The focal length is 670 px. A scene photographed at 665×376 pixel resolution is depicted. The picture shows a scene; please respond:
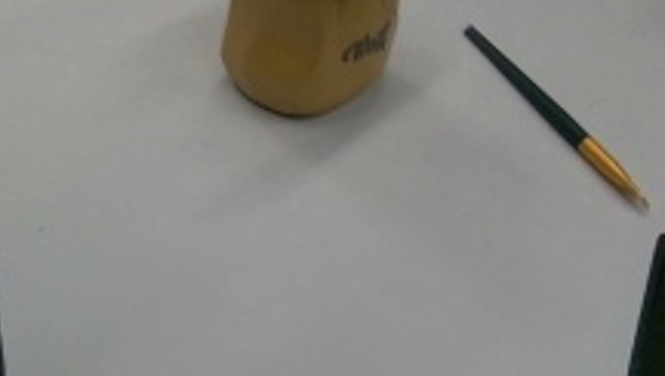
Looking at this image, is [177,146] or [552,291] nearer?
[552,291]

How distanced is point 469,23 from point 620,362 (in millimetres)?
226

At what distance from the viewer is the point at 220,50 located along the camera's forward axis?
1.169 feet

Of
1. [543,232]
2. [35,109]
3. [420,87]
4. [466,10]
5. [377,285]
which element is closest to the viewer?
[377,285]

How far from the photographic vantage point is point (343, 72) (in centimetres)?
30.7

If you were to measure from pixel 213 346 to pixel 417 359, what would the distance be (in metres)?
0.07

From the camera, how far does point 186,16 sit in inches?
14.94

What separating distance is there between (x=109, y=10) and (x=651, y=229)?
295mm

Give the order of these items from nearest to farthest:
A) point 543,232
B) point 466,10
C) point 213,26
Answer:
point 543,232 → point 213,26 → point 466,10

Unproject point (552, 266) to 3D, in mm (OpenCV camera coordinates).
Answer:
(83, 31, 268)

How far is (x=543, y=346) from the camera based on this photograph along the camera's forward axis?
0.784 ft

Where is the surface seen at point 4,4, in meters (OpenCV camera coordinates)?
(-0.188, -0.106, 0.372)

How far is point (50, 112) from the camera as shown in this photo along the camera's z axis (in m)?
0.30

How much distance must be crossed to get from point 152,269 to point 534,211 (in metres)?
0.16

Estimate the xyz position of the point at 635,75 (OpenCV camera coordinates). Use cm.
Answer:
(15.6, -5.7, 37.7)

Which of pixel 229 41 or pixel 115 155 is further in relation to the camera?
pixel 229 41

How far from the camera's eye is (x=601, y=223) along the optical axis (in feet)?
0.95

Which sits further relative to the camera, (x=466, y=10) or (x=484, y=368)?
(x=466, y=10)

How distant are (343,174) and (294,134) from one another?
34 mm

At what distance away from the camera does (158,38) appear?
0.36 meters

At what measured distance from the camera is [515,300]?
9.97 inches

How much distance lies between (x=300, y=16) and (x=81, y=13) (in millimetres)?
155

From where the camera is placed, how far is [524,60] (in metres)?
0.38
